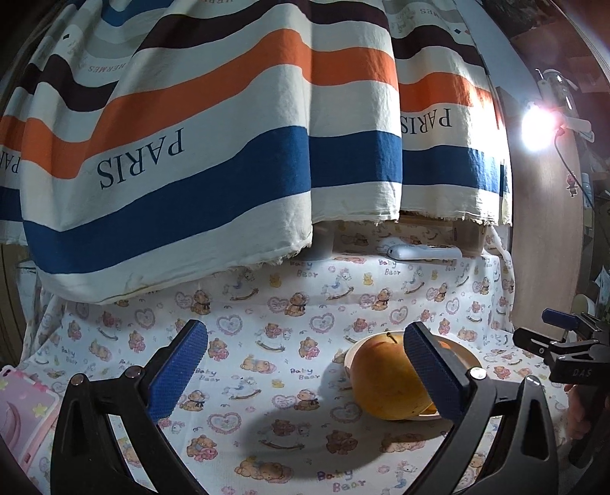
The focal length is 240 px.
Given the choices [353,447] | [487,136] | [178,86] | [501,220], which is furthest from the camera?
[501,220]

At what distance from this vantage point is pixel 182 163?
0.218m

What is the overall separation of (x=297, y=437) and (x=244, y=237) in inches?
7.92

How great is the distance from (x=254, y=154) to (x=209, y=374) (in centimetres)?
27.3

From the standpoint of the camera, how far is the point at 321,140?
26.1 cm

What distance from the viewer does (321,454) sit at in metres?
0.154

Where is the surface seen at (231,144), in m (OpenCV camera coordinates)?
(-0.072, -0.110, 0.210)

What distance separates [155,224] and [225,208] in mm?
86

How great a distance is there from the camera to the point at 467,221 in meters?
0.394

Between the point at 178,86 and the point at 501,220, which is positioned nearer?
the point at 178,86

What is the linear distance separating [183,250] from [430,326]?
16.10 inches

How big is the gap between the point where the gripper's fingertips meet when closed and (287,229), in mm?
87

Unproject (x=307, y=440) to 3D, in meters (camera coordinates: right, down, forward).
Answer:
(0.004, 0.179, 0.172)

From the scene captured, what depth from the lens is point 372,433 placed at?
0.176 m

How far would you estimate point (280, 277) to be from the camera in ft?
0.995

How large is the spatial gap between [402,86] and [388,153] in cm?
22.7

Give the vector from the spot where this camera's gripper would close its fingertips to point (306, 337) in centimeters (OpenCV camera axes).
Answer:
(0.4, 8.6, 19.6)

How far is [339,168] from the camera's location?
0.268 m

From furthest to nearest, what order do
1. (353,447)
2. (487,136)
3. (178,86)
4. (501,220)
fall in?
(501,220), (487,136), (178,86), (353,447)

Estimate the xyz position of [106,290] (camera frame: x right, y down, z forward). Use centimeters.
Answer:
(-22.8, 4.2, 19.8)

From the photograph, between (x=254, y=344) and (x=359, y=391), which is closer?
(x=359, y=391)

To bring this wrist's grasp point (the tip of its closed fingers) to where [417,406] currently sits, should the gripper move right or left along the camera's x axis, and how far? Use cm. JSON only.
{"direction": "right", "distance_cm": 9.3}

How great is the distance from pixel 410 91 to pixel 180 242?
17.66 inches

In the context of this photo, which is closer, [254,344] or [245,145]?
[245,145]

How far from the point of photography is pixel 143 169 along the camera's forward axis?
21.4 cm

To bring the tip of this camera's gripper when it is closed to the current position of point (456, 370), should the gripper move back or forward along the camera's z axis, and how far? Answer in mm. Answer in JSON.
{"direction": "back", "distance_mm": 68}

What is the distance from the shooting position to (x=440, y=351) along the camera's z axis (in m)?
0.076
